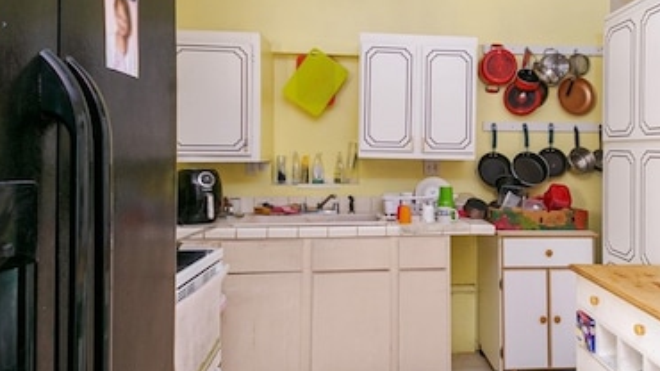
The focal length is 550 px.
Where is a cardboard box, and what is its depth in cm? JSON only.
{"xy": [537, 220], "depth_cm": 259.2}
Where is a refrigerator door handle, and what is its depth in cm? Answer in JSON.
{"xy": [102, 272], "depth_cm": 82.0}
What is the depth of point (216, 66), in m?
2.519
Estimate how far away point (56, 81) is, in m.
0.791
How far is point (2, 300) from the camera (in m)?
0.752
